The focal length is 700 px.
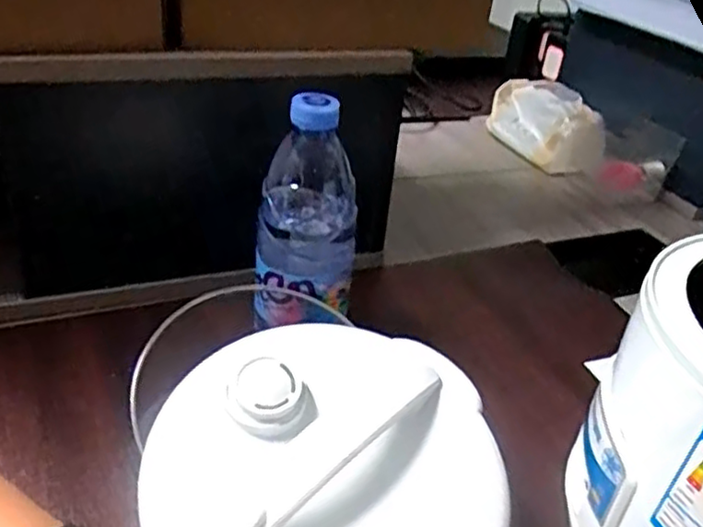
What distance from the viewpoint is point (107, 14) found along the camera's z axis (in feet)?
1.965

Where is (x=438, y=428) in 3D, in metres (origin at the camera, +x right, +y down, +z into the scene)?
(0.051, 0.097, 0.408)

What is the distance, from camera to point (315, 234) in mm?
498

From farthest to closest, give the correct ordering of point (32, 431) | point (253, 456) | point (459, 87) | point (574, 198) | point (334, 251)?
1. point (459, 87)
2. point (574, 198)
3. point (334, 251)
4. point (32, 431)
5. point (253, 456)

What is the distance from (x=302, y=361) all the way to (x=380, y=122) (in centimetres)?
25.9

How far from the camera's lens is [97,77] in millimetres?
473

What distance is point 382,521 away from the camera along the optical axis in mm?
368

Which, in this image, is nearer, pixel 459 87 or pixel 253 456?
pixel 253 456

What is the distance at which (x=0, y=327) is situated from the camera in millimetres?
537

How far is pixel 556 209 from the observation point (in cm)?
88.8

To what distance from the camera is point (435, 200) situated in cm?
84.7

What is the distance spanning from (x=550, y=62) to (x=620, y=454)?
86.3cm

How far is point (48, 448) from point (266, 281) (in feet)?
0.575

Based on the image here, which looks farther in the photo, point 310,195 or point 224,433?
point 310,195

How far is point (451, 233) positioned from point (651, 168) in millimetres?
282

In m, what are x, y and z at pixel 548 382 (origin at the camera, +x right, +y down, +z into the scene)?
(0.180, 0.109, 0.634)

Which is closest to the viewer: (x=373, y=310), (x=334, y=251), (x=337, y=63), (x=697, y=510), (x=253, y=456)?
(x=697, y=510)

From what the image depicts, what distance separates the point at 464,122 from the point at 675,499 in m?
0.851

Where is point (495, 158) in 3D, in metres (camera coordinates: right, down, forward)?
(0.226, -0.166, 1.093)

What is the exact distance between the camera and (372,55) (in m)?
0.565

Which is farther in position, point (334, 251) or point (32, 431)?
point (334, 251)

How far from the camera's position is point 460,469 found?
39.5 centimetres

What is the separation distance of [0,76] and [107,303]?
199mm
